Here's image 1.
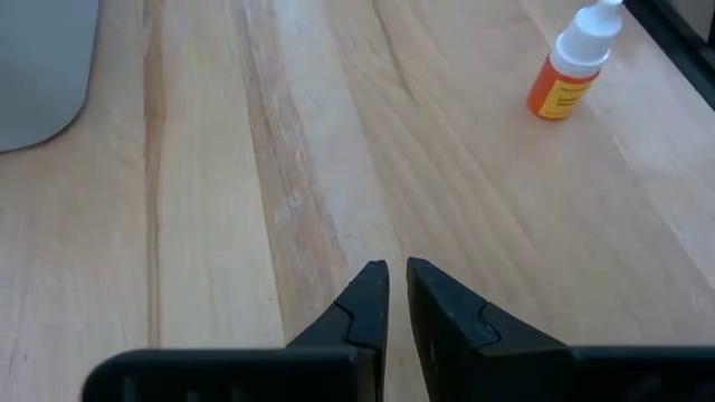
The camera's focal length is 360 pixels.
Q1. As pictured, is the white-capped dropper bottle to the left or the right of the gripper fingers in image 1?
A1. right

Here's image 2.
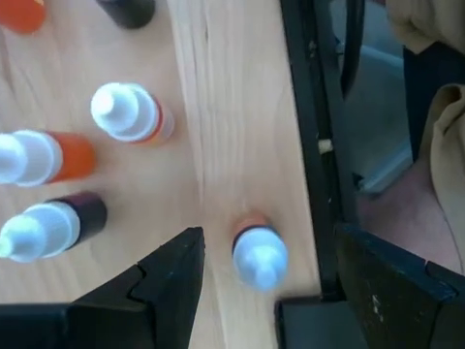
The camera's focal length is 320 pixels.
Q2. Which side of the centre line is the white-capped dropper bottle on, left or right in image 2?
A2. left

